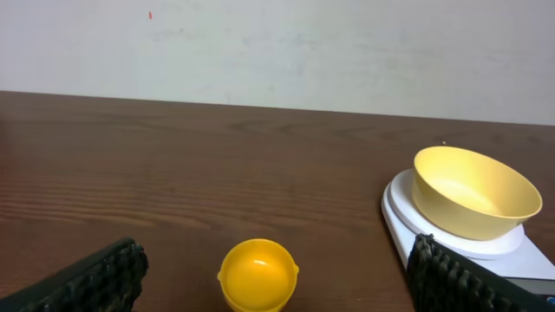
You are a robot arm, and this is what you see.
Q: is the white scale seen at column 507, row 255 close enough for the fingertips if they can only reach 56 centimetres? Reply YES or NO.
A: YES
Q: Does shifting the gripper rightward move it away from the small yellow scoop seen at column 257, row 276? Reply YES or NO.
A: YES
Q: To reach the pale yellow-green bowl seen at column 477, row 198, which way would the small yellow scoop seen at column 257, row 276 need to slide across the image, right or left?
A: Right
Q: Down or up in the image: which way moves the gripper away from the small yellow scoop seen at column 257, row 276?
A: Up
